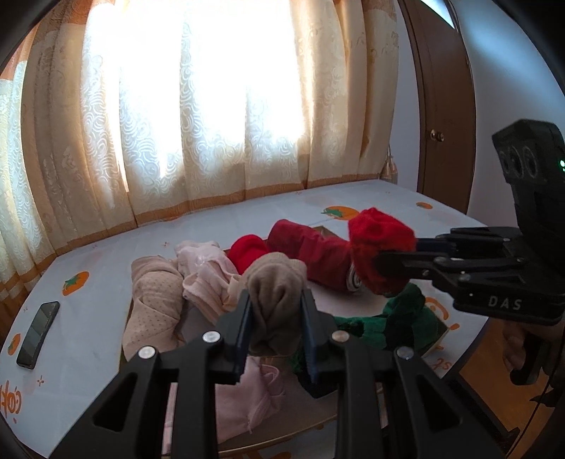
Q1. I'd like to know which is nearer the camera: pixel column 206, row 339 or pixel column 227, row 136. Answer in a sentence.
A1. In this photo, of pixel column 206, row 339 and pixel column 227, row 136, the one closer to the camera is pixel column 206, row 339.

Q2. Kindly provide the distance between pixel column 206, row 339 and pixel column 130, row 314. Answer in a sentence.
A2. Measured point to point, pixel column 206, row 339 and pixel column 130, row 314 are 20.1 cm apart.

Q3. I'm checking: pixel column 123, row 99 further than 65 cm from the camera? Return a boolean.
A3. false

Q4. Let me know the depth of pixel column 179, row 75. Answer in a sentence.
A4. The distance from the camera to pixel column 179, row 75 is 34.8 cm.

